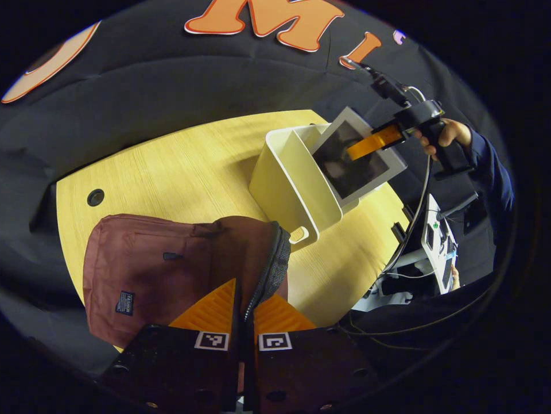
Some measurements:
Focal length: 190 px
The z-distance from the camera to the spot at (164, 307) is 23.6 cm.
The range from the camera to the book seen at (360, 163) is 34.8 cm.
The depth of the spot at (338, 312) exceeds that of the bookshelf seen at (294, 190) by 7.8 cm.
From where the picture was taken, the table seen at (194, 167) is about 47.2 cm away.
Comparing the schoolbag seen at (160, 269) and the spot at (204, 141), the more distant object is the spot at (204, 141).
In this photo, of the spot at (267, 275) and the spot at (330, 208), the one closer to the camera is the spot at (267, 275).
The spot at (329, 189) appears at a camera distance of 38.8 cm.
